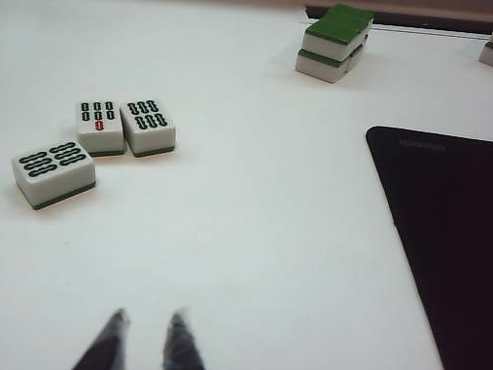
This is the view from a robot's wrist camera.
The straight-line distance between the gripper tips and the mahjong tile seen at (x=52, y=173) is 194 millimetres.
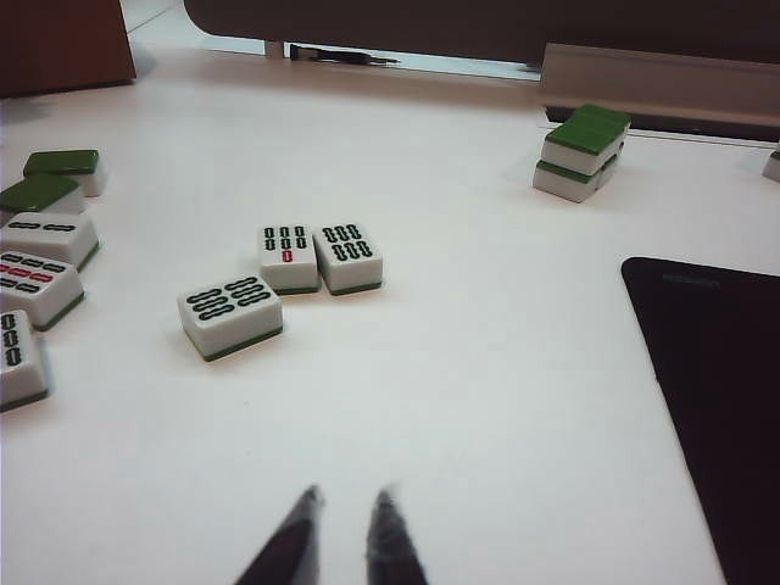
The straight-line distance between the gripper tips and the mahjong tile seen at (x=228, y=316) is 194 millimetres.
